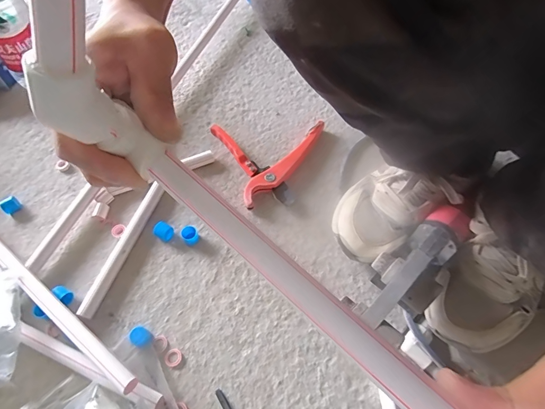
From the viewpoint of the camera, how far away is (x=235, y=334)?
456 mm

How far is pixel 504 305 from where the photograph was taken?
1.409ft

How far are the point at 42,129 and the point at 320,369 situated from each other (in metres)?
0.620

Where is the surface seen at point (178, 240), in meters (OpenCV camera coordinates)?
(-0.140, 0.054, 0.518)

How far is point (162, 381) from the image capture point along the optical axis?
42.3 cm

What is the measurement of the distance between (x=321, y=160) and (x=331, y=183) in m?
0.048

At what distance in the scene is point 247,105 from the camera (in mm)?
673

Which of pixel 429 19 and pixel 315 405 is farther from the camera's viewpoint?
pixel 315 405

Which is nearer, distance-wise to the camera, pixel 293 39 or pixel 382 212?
pixel 293 39

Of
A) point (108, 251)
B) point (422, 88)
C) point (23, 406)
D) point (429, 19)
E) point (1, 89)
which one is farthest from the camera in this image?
point (1, 89)

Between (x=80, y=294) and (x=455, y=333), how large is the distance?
482 millimetres

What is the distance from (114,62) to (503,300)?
473mm

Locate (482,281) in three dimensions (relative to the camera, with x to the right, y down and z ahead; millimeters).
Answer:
(251, 92, 433)

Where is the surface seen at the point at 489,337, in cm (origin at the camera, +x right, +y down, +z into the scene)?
(25.3, 15.5, 42.4)

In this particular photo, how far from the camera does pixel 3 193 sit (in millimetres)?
570

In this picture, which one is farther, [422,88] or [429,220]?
[429,220]

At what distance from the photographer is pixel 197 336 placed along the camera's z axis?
454mm

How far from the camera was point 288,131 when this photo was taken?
2.097 feet

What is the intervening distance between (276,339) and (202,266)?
14.4cm

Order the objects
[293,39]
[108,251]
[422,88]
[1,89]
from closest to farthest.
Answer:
[293,39]
[422,88]
[108,251]
[1,89]

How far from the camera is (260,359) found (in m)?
0.441

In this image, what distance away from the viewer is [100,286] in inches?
18.56

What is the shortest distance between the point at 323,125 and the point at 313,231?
207 millimetres
